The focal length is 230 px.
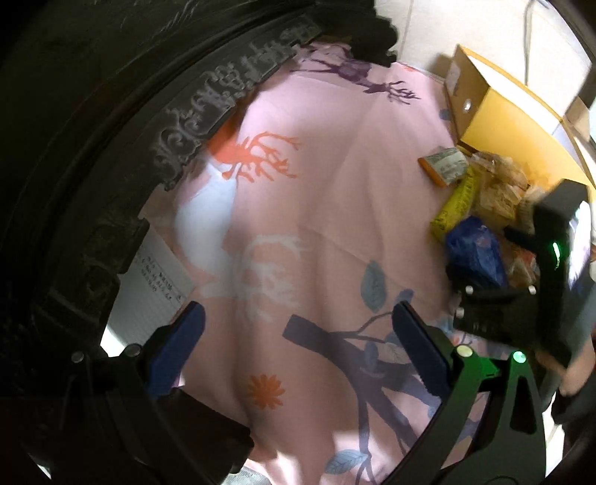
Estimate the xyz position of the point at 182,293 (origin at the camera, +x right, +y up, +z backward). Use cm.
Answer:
(-10.8, -5.1, -19.1)

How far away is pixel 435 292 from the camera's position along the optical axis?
0.189m

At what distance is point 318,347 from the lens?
175 mm

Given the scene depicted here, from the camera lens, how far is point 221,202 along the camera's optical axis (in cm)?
22.3

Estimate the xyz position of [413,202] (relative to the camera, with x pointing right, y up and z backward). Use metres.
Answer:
(0.128, 0.040, -0.227)

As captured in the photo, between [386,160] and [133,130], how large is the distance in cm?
26.7

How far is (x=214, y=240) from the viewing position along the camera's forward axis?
0.209 metres

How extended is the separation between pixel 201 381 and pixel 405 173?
1.003 feet

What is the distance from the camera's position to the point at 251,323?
0.597 feet

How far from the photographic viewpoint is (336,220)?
219 millimetres

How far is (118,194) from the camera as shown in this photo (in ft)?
0.458

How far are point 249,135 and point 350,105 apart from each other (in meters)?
0.161

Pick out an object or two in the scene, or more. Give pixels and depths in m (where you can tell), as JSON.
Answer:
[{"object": "pink patterned cloth", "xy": [335, 179], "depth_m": 0.238}, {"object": "yellow cardboard box", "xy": [510, 123]}, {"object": "blue packet", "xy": [476, 250], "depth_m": 0.167}]

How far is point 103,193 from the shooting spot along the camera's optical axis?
0.129m

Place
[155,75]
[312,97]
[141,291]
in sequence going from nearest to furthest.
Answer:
1. [155,75]
2. [141,291]
3. [312,97]

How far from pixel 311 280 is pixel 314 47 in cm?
47.4

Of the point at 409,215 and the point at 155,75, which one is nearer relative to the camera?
the point at 155,75

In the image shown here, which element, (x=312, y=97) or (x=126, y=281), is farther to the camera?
(x=312, y=97)
